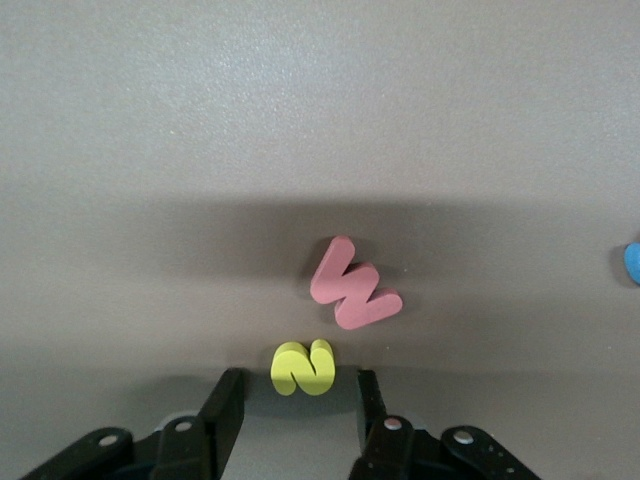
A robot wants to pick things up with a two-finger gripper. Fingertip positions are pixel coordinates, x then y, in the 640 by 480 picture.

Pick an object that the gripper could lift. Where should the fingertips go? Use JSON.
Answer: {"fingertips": [[314, 319], [385, 253]]}

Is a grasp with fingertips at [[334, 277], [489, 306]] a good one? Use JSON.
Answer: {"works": false, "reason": "misses"}

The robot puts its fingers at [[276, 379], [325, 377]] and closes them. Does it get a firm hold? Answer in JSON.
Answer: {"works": false, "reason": "too_narrow"}

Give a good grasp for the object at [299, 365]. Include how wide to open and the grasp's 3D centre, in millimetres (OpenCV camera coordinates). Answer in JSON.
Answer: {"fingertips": [[243, 368], [359, 361]], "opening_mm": 47, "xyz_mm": [-9, 48, 156]}

